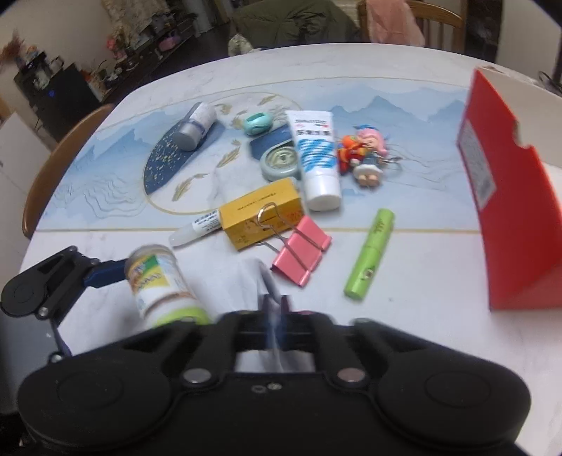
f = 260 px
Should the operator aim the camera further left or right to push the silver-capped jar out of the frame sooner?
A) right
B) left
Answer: A
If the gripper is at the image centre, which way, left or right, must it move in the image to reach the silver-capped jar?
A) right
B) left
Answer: B
